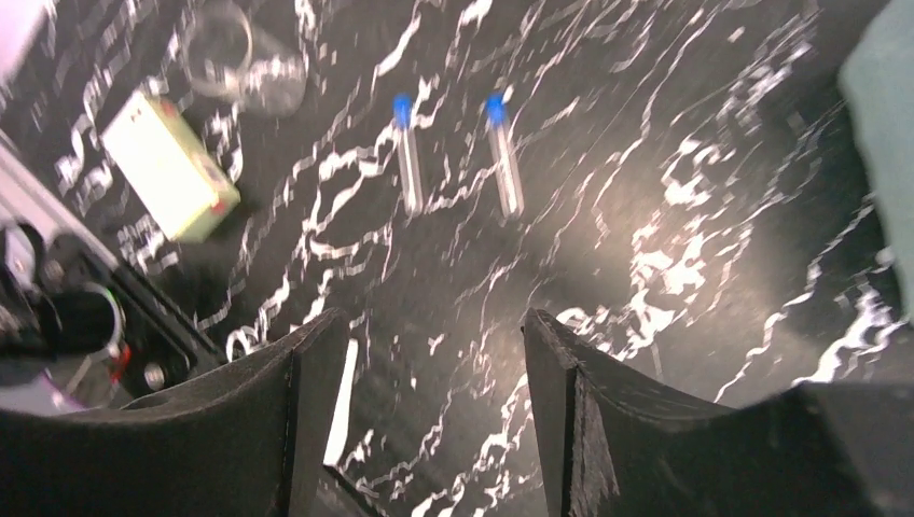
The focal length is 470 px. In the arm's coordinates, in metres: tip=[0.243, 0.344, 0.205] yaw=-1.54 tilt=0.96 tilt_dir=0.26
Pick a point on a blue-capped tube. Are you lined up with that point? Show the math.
Blue-capped tube: at (499, 124)
Where the gripper would land if it went straight down: (524, 300)
Offset right in the picture ≈ -0.014 m
Offset up in the picture ≈ 0.122 m
Picture right, in the arm's axes = (cos(yaw), sin(yaw)) = (cos(-1.54), sin(-1.54)) = (0.031, -1.000)
Picture up, in the arm's axes = (-sin(yaw), cos(yaw)) = (1.000, 0.031)
Move = offset right * picture right + offset up * picture up = -0.014 * (0.031, -1.000) + 0.122 * (1.000, 0.031) = (0.122, 0.018) m
Goal = tip + move = (0.243, 0.344) + (0.122, 0.018) = (0.365, 0.362) m
Distance to move = sqrt(0.122^2 + 0.018^2) = 0.123 m
Lined up (within 0.02 m)? 0.123 >= 0.02, so no
